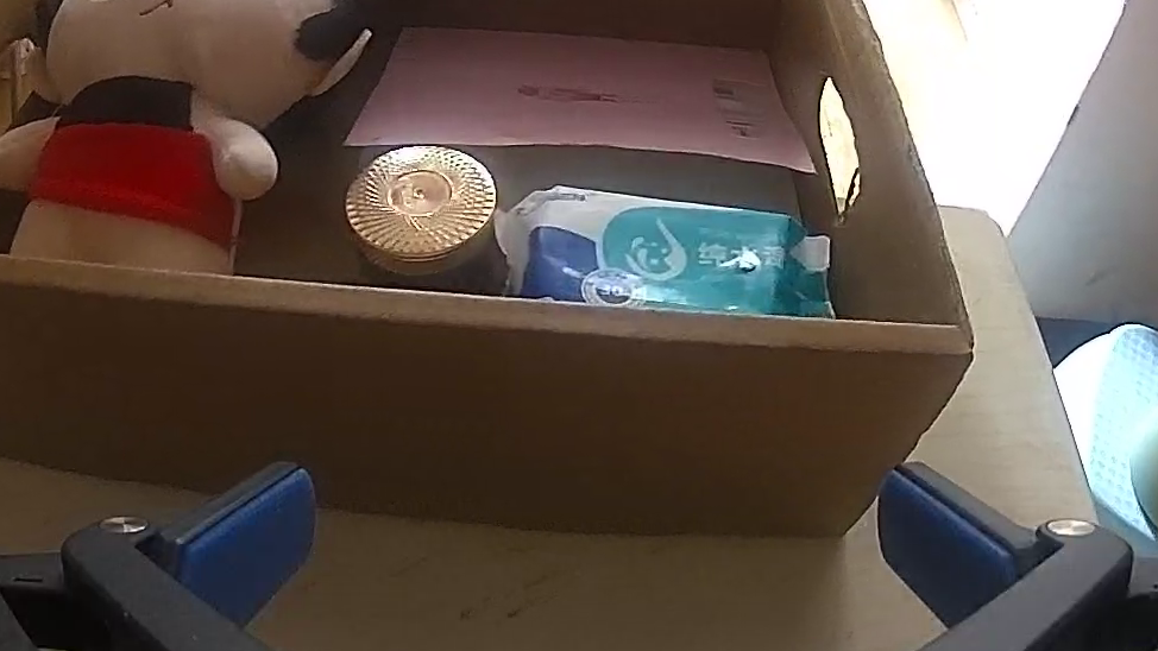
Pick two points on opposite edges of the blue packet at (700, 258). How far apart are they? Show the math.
Physical span ≈ 12.9 cm
Opposite edges: (498, 237), (825, 272)
Span in the image = √((825 − 498)² + (272 − 237)²) = 329 px
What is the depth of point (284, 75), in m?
0.35
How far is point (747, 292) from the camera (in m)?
0.31
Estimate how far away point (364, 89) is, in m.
0.42
